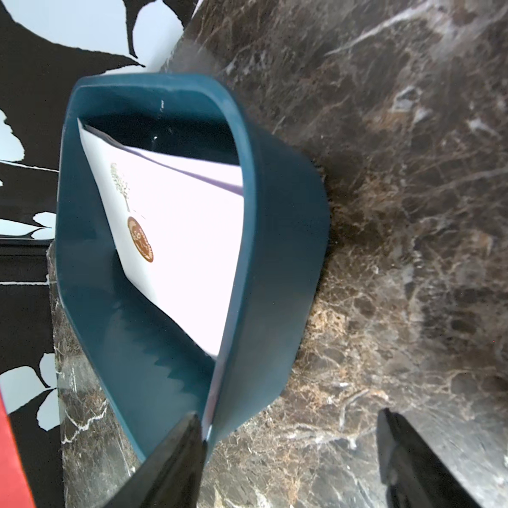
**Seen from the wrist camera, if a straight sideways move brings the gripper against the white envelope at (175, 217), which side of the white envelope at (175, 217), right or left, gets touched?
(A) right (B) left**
A

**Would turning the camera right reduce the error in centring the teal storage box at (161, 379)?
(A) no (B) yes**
A

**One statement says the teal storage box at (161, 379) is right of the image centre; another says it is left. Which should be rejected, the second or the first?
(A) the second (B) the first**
B

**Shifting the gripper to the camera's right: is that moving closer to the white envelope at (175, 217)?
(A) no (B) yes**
A

